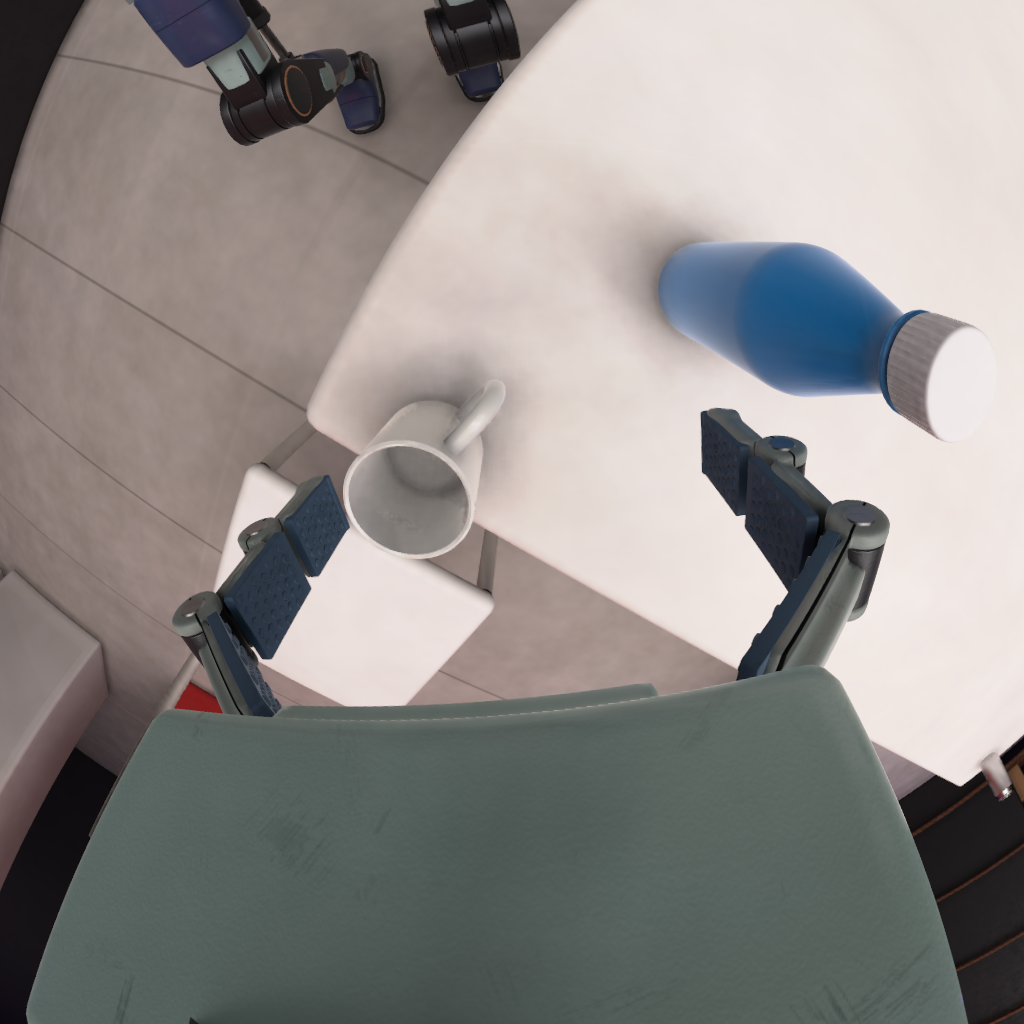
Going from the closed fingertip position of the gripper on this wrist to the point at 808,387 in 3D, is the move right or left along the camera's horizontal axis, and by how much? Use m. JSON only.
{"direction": "right", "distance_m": 0.099}

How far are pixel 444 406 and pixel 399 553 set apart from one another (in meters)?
0.091

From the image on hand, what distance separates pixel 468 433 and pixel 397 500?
0.087 m

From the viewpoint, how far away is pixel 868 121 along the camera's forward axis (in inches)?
6.59

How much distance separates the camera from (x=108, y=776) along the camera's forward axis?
267.2 centimetres

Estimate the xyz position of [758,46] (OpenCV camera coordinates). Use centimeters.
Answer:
(14.8, -27.9, 15.6)

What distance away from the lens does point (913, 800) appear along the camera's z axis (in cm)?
233.7

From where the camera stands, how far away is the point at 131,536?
1.291 metres

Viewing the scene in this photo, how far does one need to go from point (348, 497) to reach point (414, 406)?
0.071 m

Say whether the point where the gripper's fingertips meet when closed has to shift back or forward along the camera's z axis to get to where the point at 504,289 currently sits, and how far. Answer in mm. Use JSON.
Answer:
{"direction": "forward", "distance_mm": 81}

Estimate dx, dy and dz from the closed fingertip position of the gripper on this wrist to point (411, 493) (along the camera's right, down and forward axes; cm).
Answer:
(-6.6, 0.3, 13.5)

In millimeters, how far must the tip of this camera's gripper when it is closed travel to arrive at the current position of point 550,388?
128

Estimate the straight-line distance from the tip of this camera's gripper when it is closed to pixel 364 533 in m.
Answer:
0.116

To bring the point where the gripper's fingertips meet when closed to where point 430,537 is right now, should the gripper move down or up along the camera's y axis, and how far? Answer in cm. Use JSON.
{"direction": "down", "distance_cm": 3.0}

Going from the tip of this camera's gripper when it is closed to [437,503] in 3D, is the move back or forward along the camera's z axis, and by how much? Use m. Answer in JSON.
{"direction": "forward", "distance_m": 0.130}

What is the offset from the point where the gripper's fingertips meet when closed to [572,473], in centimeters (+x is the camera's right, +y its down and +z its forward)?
(4.0, -1.0, 14.0)

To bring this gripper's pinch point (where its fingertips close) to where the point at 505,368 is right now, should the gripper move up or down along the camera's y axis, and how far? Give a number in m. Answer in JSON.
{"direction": "up", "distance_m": 0.071}

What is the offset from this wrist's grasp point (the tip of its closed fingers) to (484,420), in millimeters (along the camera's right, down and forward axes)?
(-14, -29, 55)

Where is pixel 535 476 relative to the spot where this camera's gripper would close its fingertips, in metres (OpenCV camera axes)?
(0.015, -0.008, 0.142)

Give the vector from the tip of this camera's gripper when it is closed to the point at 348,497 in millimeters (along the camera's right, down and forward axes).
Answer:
(-86, 7, 68)
